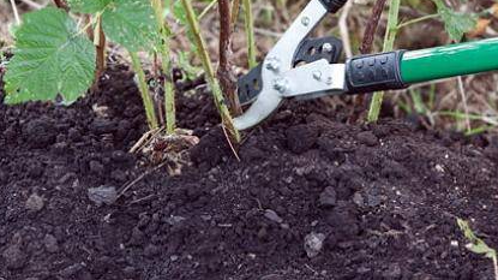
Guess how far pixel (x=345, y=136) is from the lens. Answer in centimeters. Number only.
186.3
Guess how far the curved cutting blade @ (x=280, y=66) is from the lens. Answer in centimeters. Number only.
178.4
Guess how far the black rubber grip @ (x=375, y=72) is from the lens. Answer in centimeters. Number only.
169.7
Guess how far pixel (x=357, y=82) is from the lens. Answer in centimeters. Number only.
170.8
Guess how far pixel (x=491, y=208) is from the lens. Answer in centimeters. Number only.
179.6
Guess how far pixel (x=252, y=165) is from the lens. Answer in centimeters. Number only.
179.3
